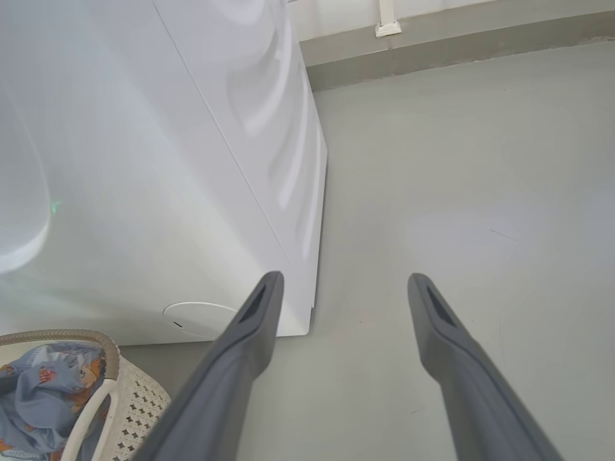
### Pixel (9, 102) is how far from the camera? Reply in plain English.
The z-distance from the camera to pixel (9, 102) is 19.2 centimetres.

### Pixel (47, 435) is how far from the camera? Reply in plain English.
The z-distance from the camera to pixel (47, 435) is 28.9 centimetres.

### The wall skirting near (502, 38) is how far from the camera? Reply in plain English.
The z-distance from the camera to the wall skirting near (502, 38) is 70.8 centimetres.

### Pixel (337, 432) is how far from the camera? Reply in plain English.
The z-distance from the camera to pixel (337, 432) is 33.2 centimetres.

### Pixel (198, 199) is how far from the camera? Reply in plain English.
The z-distance from the camera to pixel (198, 199) is 22.2 centimetres.

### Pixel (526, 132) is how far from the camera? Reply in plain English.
The z-distance from the camera to pixel (526, 132) is 53.9 centimetres.

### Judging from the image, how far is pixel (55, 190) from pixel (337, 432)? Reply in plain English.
In the real scene, pixel (55, 190) and pixel (337, 432) are separated by 33.6 centimetres, point to point.

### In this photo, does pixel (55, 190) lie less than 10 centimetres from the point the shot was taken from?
No

